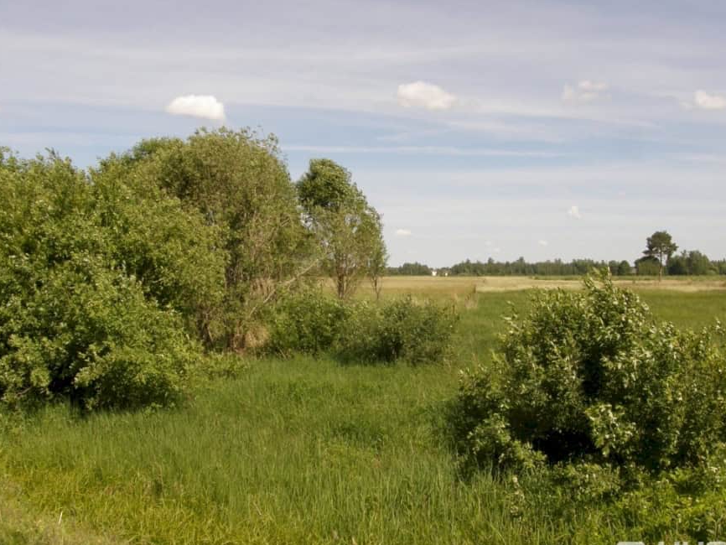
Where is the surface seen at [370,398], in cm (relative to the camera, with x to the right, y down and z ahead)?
(13, 231, 1144)

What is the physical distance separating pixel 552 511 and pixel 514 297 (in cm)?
4544

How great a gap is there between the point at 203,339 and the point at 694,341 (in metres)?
12.4

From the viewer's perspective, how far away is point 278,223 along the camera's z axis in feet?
58.7

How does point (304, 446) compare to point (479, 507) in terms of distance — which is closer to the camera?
point (479, 507)

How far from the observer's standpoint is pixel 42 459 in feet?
28.3

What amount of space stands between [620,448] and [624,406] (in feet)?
1.60

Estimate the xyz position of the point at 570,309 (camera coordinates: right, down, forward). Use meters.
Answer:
(2.70, 0.48, 8.03)

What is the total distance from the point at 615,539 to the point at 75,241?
9812 mm

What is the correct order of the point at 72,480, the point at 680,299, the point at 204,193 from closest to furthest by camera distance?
the point at 72,480 → the point at 204,193 → the point at 680,299

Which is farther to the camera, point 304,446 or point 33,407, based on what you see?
point 33,407

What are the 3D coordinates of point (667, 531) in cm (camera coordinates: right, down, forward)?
(282, 239, 576)

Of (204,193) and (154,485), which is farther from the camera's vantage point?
(204,193)

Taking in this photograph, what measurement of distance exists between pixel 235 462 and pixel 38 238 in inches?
246

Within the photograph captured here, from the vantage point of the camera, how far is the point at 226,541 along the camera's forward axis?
20.9ft

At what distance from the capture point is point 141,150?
91.1ft

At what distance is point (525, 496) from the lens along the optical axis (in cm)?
682

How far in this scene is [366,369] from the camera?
13903 mm

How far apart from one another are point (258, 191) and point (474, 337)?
8160 millimetres

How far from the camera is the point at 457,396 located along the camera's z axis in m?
9.91

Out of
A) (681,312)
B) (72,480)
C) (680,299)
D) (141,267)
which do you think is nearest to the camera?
(72,480)

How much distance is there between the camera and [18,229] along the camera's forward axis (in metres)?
11.6

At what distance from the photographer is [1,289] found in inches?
429
